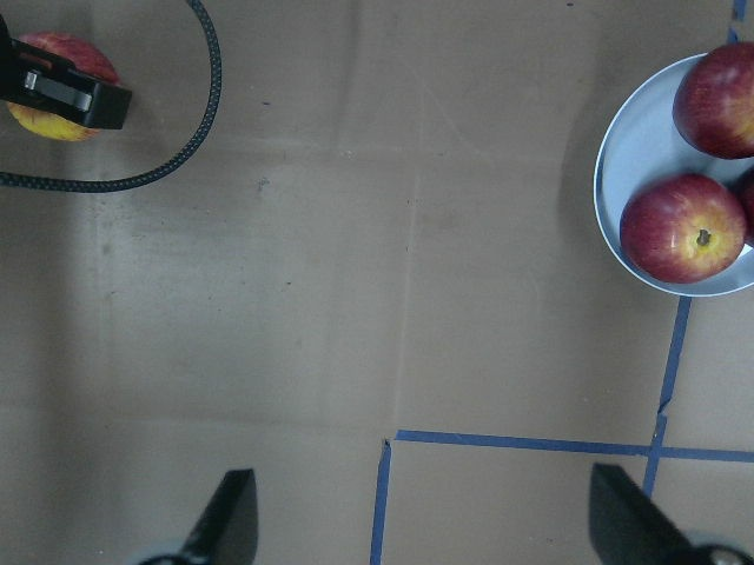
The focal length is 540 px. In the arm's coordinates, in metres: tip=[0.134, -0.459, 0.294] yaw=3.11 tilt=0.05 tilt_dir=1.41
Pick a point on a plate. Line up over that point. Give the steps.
Plate: pixel (642, 150)
Where the gripper would land: (397, 300)
Error right in the image ≈ 0.190 m
Error up in the image ≈ 0.118 m
Image right, in the arm's axes = (cos(yaw), sin(yaw)) = (cos(3.11), sin(3.11)) = (-1.000, 0.032)
Image up, in the arm's axes = (-sin(yaw), cos(yaw)) = (-0.032, -1.000)
Move = error right × image right + error up × image up = 0.190 × (-1.000, 0.032) + 0.118 × (-0.032, -1.000) = (-0.194, -0.112) m
Goal = tip + move = (0.134, -0.459) + (-0.194, -0.112) = (-0.060, -0.571) m
Distance to move = √((-0.194)² + (-0.112)²) = 0.224 m
Lined up before the move (within 0.02 m)? 0.224 ≥ 0.02, so no
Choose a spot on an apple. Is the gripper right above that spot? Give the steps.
Apple: pixel (685, 226)
Where the gripper would land: (397, 300)
Error right in the image ≈ 0.192 m
Error up in the image ≈ 0.062 m
Image right, in the arm's axes = (cos(yaw), sin(yaw)) = (cos(3.11), sin(3.11)) = (-1.000, 0.032)
Image up, in the arm's axes = (-sin(yaw), cos(yaw)) = (-0.032, -1.000)
Move = error right × image right + error up × image up = 0.192 × (-1.000, 0.032) + 0.062 × (-0.032, -1.000) = (-0.194, -0.056) m
Goal = tip + move = (0.134, -0.459) + (-0.194, -0.056) = (-0.060, -0.515) m
Distance to move = √((-0.194)² + (-0.056)²) = 0.202 m
Lined up (within 0.02 m)? 0.202 ≥ 0.02, so no
